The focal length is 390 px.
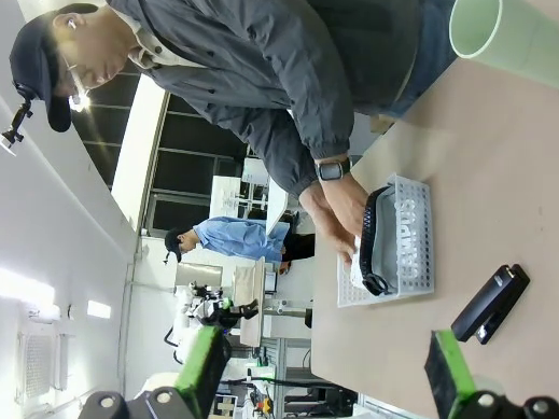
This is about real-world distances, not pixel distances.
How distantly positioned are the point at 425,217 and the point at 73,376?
397.0 centimetres

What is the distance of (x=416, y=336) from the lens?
631 mm

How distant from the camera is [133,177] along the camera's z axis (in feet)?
20.15

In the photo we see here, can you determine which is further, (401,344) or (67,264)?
(67,264)

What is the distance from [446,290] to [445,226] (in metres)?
0.10

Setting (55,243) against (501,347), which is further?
(55,243)

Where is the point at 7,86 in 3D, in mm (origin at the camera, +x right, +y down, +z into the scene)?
(-1900, -853, 2145)

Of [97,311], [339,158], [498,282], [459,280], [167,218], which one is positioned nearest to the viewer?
[498,282]

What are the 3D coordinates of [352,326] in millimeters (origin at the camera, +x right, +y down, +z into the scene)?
(179, 289, 918)

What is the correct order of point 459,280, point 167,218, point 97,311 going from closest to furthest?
1. point 459,280
2. point 97,311
3. point 167,218

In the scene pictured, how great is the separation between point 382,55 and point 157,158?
6.79 metres

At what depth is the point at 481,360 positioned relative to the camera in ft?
1.48

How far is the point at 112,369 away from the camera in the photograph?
466.5 centimetres

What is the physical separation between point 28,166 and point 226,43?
8.736ft

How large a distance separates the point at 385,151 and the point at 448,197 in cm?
29.4

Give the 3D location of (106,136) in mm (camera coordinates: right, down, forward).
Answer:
(-2957, -1246, 6117)

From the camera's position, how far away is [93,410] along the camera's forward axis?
9.3 centimetres

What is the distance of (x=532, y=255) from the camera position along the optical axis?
390mm

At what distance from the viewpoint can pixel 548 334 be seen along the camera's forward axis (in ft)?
1.13

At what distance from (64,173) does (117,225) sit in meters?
1.94

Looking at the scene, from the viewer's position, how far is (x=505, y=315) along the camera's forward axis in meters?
0.42

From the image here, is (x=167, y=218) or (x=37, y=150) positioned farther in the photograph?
(x=167, y=218)

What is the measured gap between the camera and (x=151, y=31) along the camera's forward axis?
0.69 meters
